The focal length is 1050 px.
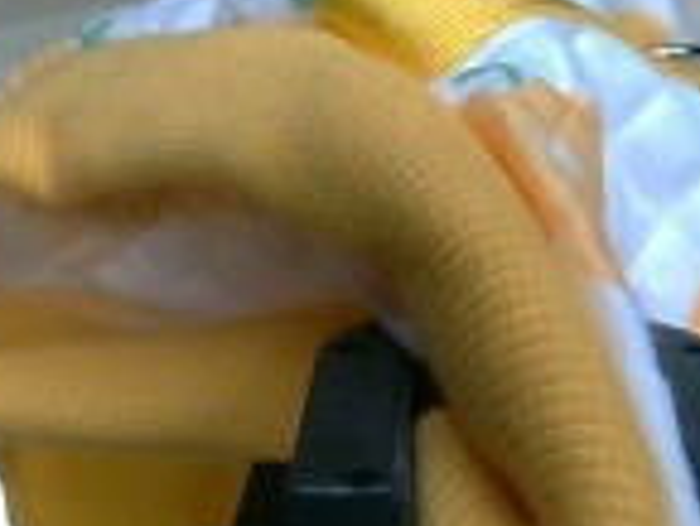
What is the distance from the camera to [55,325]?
10.7 cm

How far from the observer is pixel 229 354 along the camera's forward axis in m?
0.10

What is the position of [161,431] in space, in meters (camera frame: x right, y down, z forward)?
(-0.018, 0.016, 0.099)

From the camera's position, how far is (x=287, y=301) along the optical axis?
0.333 feet

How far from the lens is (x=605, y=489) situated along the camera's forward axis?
7.1cm

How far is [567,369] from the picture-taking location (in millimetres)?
75

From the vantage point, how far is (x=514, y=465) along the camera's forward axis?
3.03 inches

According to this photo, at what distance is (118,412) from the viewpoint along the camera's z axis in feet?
0.33

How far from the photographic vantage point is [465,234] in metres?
0.08

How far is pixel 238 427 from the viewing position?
3.84 inches
